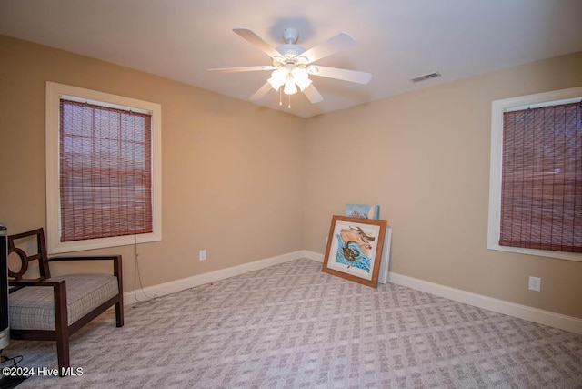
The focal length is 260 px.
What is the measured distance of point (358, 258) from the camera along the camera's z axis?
3.51 metres

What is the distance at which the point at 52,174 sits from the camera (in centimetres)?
231

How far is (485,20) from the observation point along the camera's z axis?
6.12ft

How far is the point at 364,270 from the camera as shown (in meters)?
3.40

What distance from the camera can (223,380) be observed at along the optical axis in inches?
66.3

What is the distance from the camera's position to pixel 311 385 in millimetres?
1637

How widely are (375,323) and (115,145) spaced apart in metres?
3.06

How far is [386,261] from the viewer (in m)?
3.37

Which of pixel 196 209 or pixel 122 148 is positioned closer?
pixel 122 148

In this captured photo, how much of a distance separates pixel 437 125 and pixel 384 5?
69.2 inches

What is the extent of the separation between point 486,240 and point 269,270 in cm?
270

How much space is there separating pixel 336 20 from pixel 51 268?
314 centimetres

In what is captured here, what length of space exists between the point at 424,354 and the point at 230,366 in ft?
4.65

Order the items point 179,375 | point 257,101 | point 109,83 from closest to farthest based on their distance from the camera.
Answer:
point 179,375 → point 109,83 → point 257,101

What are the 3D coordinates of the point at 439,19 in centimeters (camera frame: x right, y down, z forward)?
(106, -124, 186)

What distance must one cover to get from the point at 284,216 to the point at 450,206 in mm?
2337

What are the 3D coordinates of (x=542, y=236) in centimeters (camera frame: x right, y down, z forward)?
(232, 39, 241)

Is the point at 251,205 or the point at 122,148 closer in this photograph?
the point at 122,148

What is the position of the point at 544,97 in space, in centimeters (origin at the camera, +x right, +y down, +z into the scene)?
(232, -88, 239)

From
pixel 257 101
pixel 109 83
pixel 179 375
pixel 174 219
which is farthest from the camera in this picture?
pixel 257 101

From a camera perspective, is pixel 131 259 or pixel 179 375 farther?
pixel 131 259

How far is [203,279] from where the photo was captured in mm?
3293

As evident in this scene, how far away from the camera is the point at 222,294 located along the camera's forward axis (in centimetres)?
299
